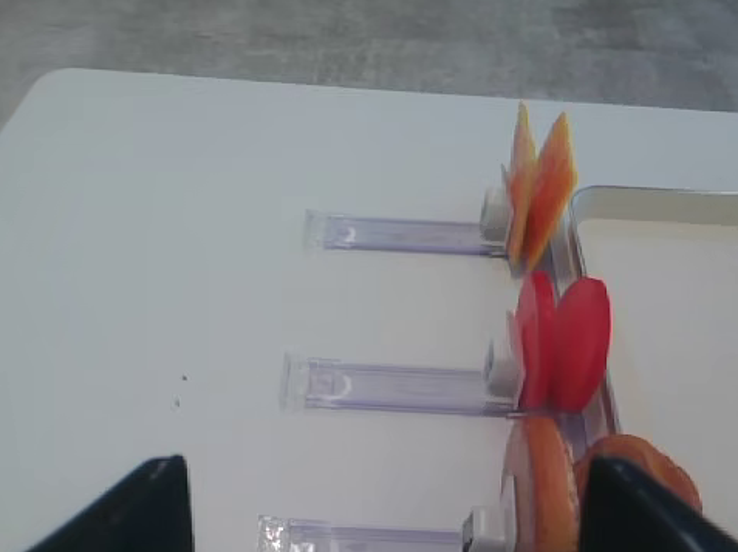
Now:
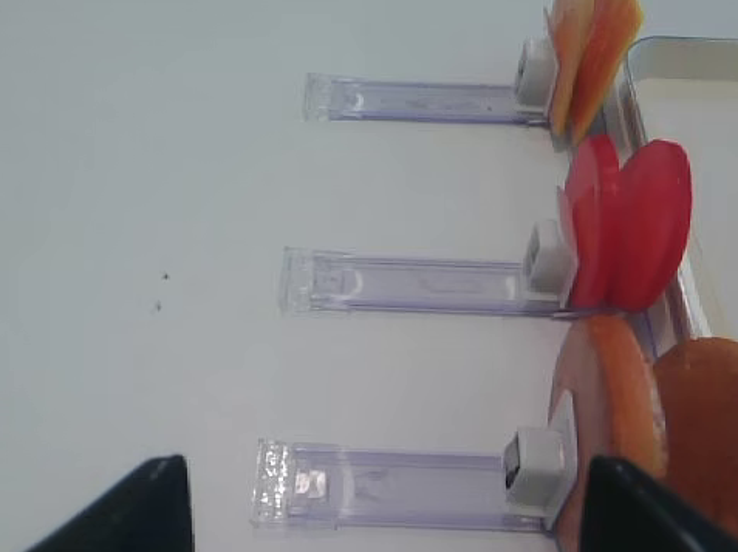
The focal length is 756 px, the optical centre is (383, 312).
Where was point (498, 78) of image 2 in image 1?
[466, 216]
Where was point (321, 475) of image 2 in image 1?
[310, 546]
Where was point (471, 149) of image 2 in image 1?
[442, 274]
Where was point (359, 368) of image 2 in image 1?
[345, 457]
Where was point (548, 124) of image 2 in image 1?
[507, 256]
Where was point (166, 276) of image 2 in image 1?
[184, 377]
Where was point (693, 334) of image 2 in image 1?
[618, 431]
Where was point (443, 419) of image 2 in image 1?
[413, 501]
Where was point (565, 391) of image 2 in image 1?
[509, 477]
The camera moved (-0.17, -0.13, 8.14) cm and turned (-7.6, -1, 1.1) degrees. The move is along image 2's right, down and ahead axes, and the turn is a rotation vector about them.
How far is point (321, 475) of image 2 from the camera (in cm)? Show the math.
Match in image 1: (310, 546)
Lens distortion: small
Corrected for the turn = (310, 546) rotated by (7.6, 1, -1.1) degrees = (329, 441)
Parallax in y = 441 - 475 = -34 px
Pixels from centre = 441 - 312 = 129 px
Depth = (focal length * move down - pixels from centre * move ahead) / parallax = (756 * (-0.13) - 129 * 8.14) / (-34) = (-98.28 - 1050.06) / (-34) = -1148.34 / (-34) = 33.8 cm
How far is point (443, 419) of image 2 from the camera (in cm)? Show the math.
Match in image 1: (413, 501)
Lens distortion: small
Corrected for the turn = (413, 501) rotated by (7.6, 1, -1.1) degrees = (428, 397)
Parallax in y = 397 - 419 = -22 px
Pixels from centre = 397 - 312 = 85 px
Depth = (focal length * move down - pixels from centre * move ahead) / parallax = (756 * (-0.13) - 85 * 8.14) / (-22) = (-98.28 - 691.9) / (-22) = -790.18 / (-22) = 35.9 cm
